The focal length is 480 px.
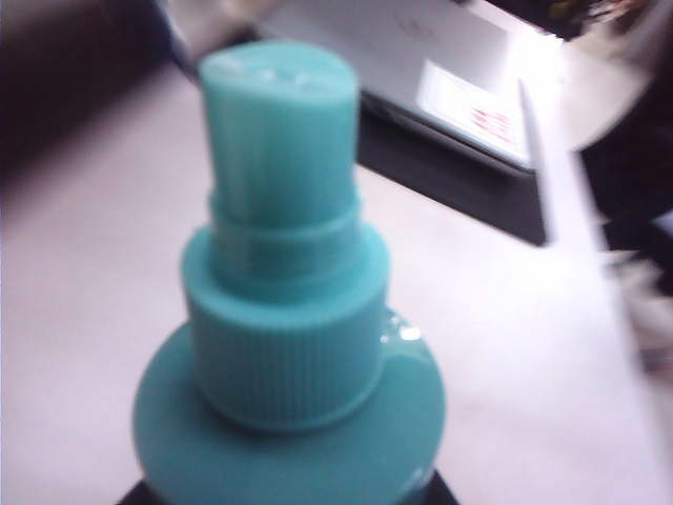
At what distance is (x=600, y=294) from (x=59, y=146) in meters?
0.320

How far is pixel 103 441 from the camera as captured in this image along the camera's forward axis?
0.158 meters

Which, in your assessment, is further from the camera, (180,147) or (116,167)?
(180,147)

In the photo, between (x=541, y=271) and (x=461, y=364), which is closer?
(x=461, y=364)

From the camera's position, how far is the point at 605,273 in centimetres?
32.9

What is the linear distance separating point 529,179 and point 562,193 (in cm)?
3.3

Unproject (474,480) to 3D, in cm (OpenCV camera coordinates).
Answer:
(5.2, 9.1, 19.2)

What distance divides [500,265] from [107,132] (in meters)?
0.235

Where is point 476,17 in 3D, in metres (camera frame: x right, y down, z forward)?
(0.157, -0.283, 0.575)

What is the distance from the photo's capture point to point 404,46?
41.8 cm

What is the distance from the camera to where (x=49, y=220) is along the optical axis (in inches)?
8.12

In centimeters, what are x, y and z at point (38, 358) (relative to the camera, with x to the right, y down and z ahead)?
(-10.8, 3.7, 16.8)

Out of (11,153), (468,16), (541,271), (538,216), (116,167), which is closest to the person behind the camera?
(11,153)

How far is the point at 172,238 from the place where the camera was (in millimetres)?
222

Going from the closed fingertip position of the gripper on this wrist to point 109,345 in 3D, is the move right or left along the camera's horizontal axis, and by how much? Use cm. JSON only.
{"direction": "left", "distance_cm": 7.9}

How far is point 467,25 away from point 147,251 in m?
0.466

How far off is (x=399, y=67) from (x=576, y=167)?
18.7 cm

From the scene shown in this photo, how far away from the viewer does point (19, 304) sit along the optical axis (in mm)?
178

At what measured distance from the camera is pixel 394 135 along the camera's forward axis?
35.0 cm

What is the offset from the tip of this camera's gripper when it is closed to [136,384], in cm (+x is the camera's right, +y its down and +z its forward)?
(-6.7, 1.0, 8.0)

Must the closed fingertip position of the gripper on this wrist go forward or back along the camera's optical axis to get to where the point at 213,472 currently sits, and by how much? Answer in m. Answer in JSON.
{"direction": "back", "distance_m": 0.031}

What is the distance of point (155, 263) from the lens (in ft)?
0.689

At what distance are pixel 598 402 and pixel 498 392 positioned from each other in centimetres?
5.9

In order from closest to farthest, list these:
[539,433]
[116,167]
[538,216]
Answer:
[539,433] < [116,167] < [538,216]

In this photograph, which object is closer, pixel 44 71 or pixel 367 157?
pixel 44 71

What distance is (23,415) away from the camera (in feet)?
0.510

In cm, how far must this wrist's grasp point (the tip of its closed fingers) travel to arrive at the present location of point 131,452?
9.3
